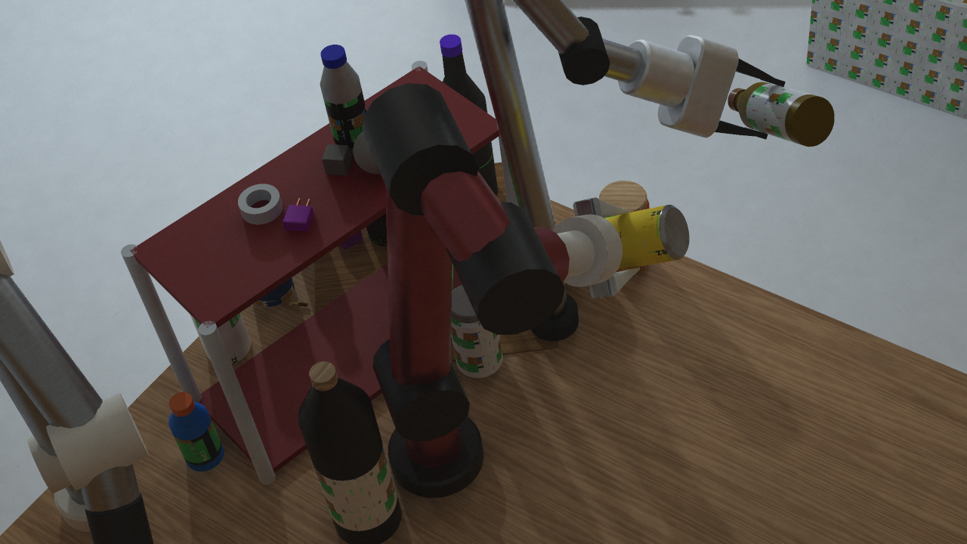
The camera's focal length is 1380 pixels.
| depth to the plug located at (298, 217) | 1.7 m |
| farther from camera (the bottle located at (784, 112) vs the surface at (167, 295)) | the surface at (167, 295) |
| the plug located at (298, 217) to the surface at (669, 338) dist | 0.6 m |
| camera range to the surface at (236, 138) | 3.5 m |
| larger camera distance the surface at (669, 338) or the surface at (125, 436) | the surface at (669, 338) |
